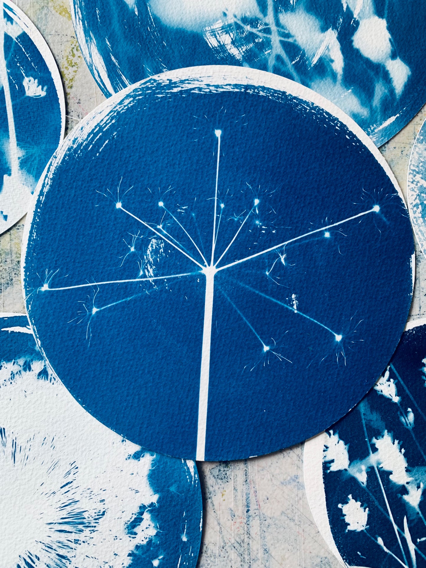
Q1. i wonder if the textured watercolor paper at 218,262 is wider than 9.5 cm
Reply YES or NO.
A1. YES

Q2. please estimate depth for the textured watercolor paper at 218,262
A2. Close to 25.3 cm.

